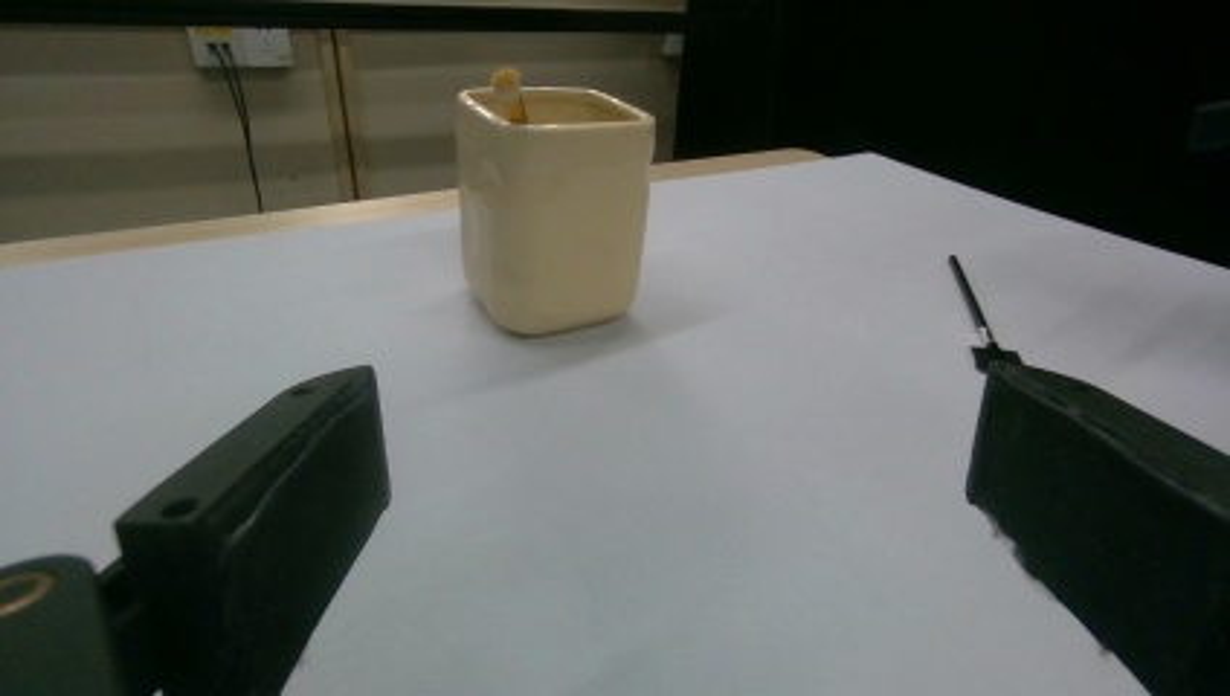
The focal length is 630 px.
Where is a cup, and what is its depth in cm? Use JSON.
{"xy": [552, 175], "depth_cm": 28.1}
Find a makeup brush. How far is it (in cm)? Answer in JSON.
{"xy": [506, 79], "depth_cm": 25.2}
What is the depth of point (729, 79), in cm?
146.4
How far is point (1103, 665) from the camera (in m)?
0.197
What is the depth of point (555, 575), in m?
0.209
